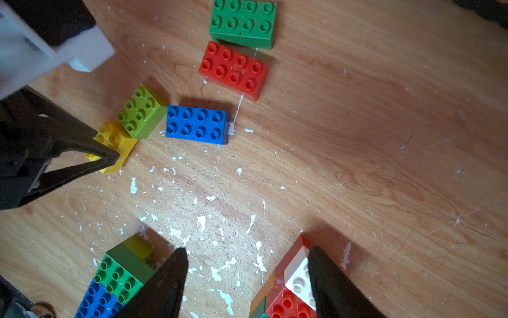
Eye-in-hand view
Question: Between the blue brick at (191, 124) and the green brick at (242, 21), which sits farther from the robot's fingertips?
Answer: green brick

Question: Consider the blue brick at (191, 124). Is the yellow brick at (113, 137) to its right or its left in the image?
Answer: left

Question: In the image, does the green brick at (242, 21) appear up or down from the yellow brick at (113, 137)?
Answer: up

